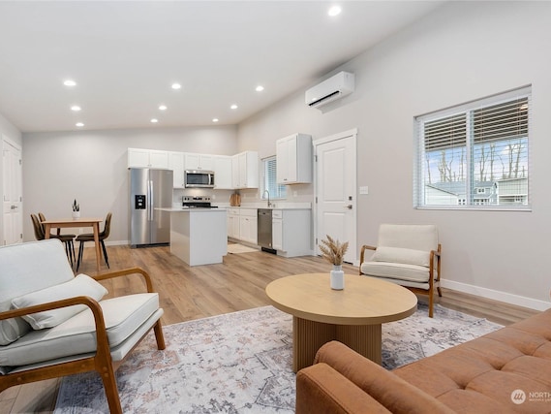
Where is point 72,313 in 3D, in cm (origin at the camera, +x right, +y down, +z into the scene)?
(-110, 58, 161)

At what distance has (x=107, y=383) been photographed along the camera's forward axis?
1382mm

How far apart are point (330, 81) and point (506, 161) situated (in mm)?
2718

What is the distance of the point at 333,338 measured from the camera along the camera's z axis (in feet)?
6.14

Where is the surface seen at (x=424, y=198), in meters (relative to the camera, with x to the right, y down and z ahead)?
(1.91, -0.11, 3.87)

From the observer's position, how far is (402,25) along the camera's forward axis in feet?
12.6

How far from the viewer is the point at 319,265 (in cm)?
476

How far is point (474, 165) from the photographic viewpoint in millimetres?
3375

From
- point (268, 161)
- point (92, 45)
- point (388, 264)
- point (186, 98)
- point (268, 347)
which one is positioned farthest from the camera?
point (268, 161)

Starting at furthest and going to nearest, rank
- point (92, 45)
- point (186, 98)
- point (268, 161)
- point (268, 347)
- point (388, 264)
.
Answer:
point (268, 161) > point (186, 98) > point (92, 45) > point (388, 264) > point (268, 347)

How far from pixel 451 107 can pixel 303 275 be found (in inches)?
107

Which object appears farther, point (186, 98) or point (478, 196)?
point (186, 98)

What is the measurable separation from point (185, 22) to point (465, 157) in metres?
3.52

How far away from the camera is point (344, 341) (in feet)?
5.84

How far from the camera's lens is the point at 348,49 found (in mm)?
4373

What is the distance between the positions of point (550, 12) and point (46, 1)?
4584 millimetres

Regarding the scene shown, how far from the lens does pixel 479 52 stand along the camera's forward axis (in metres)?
3.18

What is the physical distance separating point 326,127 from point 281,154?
44.0 inches

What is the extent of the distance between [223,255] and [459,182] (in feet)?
11.8

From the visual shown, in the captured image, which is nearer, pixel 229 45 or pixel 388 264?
pixel 388 264

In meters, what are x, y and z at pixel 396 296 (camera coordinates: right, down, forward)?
(0.76, 0.56, 1.89)

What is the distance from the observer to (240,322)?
8.28 feet
